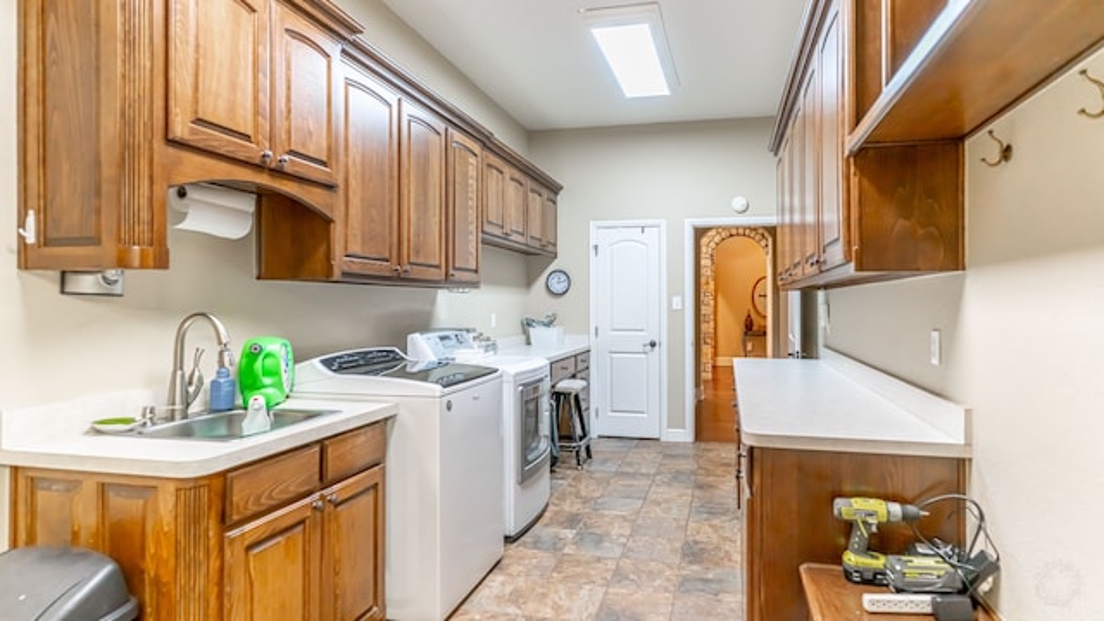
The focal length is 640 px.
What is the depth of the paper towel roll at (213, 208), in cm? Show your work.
Endpoints: (170, 200), (254, 217)
Physical size ≈ 30.1 cm
Apparent size = √((254 - 170)² + (217 - 200)²) = 86 px
Depth = focal length · physical size / apparent size = 640 · 30.1 / 86 = 224.0 cm
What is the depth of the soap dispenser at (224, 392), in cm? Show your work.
Endpoints: (222, 367), (222, 411)
Physical size ≈ 16.1 cm
Apparent size = 411 - 367 = 44 px
Depth = focal length · physical size / apparent size = 640 · 16.1 / 44 = 234.2 cm
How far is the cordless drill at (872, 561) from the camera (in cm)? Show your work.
Endpoints: (832, 513), (927, 513)
Physical size ≈ 23.7 cm
Apparent size = 927 - 832 = 95 px
Depth = focal length · physical size / apparent size = 640 · 23.7 / 95 = 159.7 cm
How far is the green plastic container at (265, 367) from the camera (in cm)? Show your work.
Endpoints: (269, 336), (269, 408)
Physical size ≈ 27.7 cm
Apparent size = 408 - 336 = 72 px
Depth = focal length · physical size / apparent size = 640 · 27.7 / 72 = 246.2 cm
